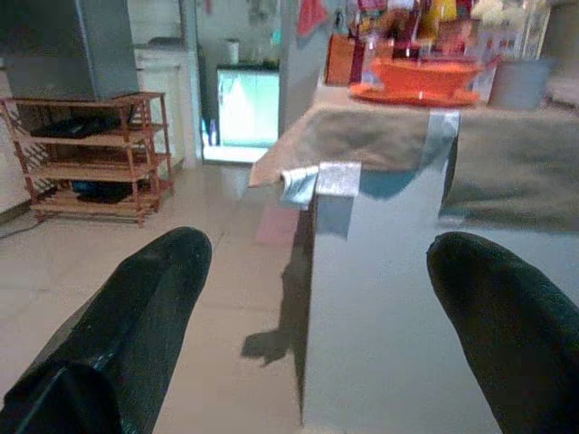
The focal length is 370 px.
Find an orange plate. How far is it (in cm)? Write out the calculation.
Position in the image: (463, 99)
Endpoints: (349, 92), (478, 101)
Span in pixels = sqrt((478 - 349)**2 + (101 - 92)**2) = 129 px
Real span ~ 21.8 cm
Distance from the camera = focal length * real span / span in pixels = 370 * 21.8 / 129 = 62.5 cm
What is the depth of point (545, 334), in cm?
6.2
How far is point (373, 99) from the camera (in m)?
0.614
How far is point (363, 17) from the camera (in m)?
0.914
